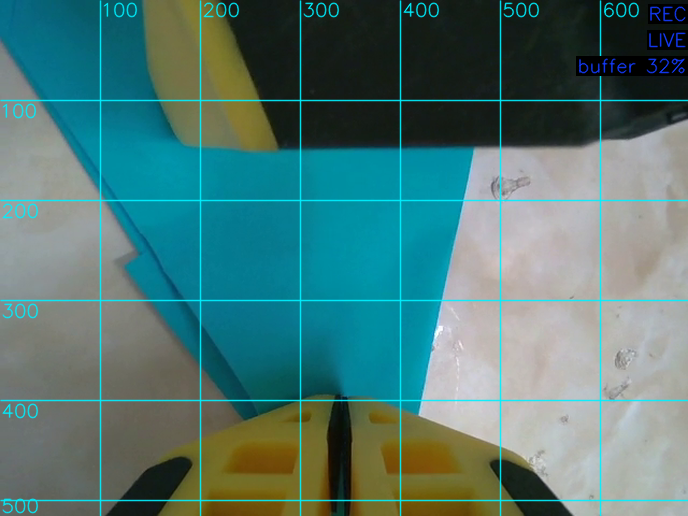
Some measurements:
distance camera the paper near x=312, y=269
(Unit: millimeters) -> roughly 94 mm
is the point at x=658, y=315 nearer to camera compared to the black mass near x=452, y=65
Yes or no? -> no
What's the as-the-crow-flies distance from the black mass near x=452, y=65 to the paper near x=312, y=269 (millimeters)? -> roughly 60 mm
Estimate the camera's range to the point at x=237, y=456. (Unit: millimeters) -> roughly 67 mm
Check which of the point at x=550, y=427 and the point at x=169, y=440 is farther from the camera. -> the point at x=550, y=427
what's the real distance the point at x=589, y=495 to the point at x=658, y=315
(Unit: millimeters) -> roughly 63 mm
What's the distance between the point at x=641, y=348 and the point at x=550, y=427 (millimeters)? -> roughly 45 mm
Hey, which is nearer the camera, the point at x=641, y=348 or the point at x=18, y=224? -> the point at x=18, y=224
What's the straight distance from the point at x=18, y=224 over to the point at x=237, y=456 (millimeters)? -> roughly 55 mm
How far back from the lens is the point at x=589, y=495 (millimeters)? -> roughly 128 mm
